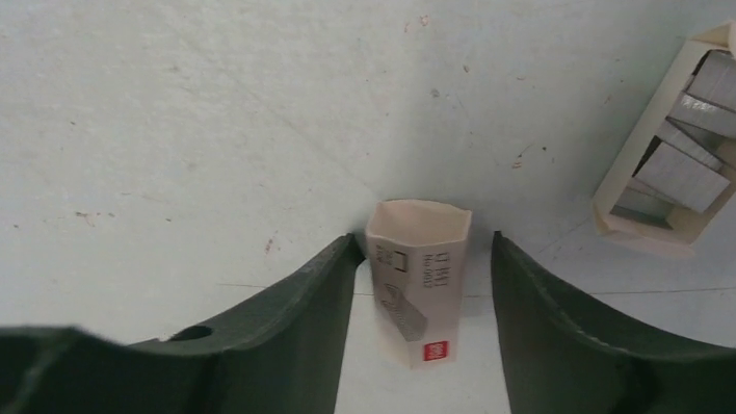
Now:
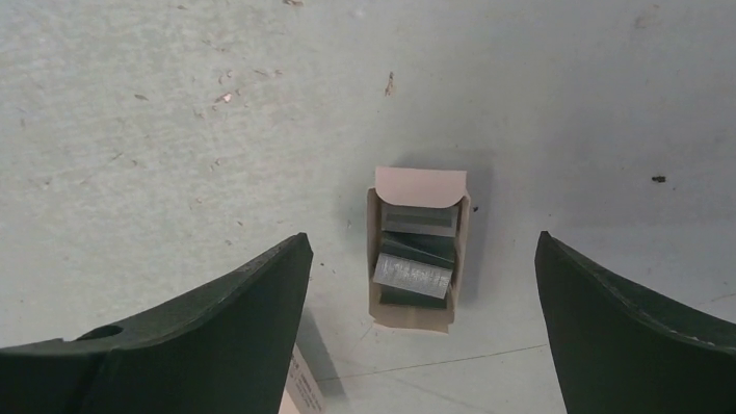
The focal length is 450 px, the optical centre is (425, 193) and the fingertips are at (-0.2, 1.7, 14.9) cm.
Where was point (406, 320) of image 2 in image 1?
[644, 232]
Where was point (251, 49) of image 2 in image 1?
out of view
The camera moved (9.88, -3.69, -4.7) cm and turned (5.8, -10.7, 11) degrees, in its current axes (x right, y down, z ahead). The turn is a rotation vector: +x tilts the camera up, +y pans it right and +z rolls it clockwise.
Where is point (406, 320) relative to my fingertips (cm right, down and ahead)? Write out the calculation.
In image 1: (644, 232)
Lens distortion: small
With the camera's turn undone = (644, 232) rotated by (-5.8, 10.7, -11) degrees = (771, 229)
Shift in x = 771 - 406 = 365 px
Pixels from centre = 771 - 425 = 346 px
Depth = (focal length * move right - pixels from centre * move ahead) / shift = (450 * 9.88 - 346 * (-4.7)) / 365 = (4446 - (-1626.2)) / 365 = 6072.2 / 365 = 16.6 cm
Right of the camera = (x - centre x) * depth / focal length = (406 - 425) * 16.6 / 450 = -0.7 cm
Down from the camera = (y - centre y) * depth / focal length = (320 - 193) * 16.6 / 450 = 4.7 cm
From the fingertips = (right, down, depth) - fingertips = (-0.7, 4.7, 16.6) - (-0.2, 1.7, 14.9) = (-0.5, 3.0, 1.7) cm
Between the fingers? no
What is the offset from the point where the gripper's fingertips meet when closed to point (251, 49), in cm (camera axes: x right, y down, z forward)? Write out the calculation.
In image 1: out of view, so can't triangulate
Depth ≈ 14.0 cm
Right of the camera = (x - centre x) * depth / focal length = (251 - 425) * 14.0 / 450 = -5.4 cm
Down from the camera = (y - centre y) * depth / focal length = (49 - 193) * 14.0 / 450 = -4.5 cm
From the fingertips = (right, down, depth) - fingertips = (-5.4, -4.5, 14.0) - (-0.2, 1.7, 14.9) = (-5.2, -6.2, -0.9) cm
Between the fingers? no
